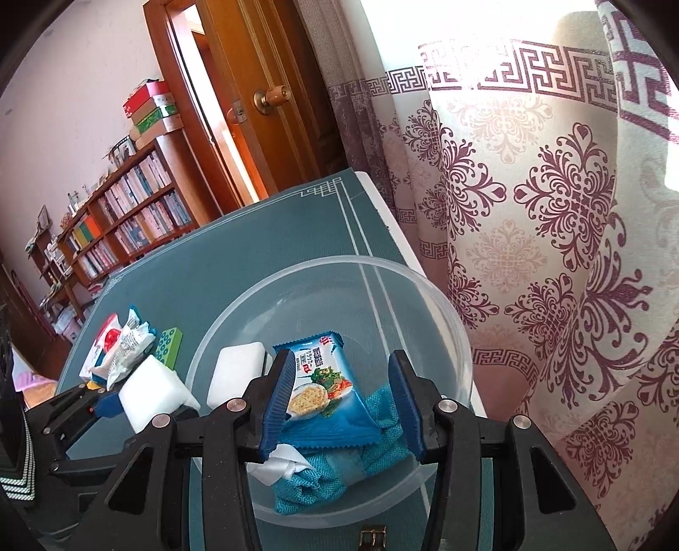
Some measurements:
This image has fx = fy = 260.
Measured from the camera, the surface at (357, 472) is 11 cm away.
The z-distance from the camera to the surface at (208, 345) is 22 cm.
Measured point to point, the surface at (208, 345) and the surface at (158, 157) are 133 cm apart.
